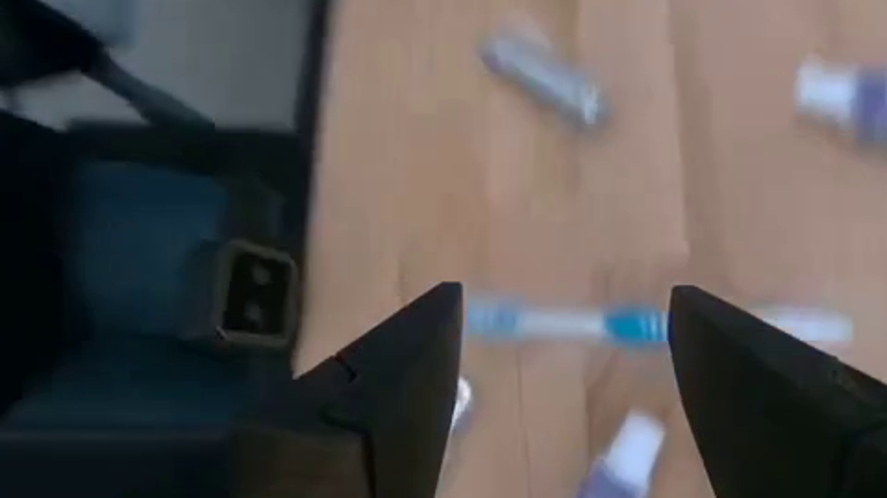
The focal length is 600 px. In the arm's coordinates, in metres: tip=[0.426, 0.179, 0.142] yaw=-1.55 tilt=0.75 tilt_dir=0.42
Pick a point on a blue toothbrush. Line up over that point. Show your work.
Blue toothbrush: pixel (571, 323)
Spot straight below the gripper: (672, 356)
Gap right in the picture ≈ -0.040 m
Gap up in the picture ≈ 0.015 m
Picture right, in the arm's axes = (cos(yaw), sin(yaw)) = (cos(-1.55), sin(-1.55)) = (0.021, -1.000)
Picture up, in the arm's axes = (-sin(yaw), cos(yaw)) = (1.000, 0.021)
Move = gap right · picture right + gap up · picture up = -0.040 · (0.021, -1.000) + 0.015 · (1.000, 0.021) = (0.014, 0.040) m
New position = tip + move = (0.426, 0.179) + (0.014, 0.040) = (0.440, 0.219) m
Distance to move = √(0.014² + 0.040²) = 0.042 m
Lined up before moving (within 0.02 m)? 0.042 ≥ 0.02, so no
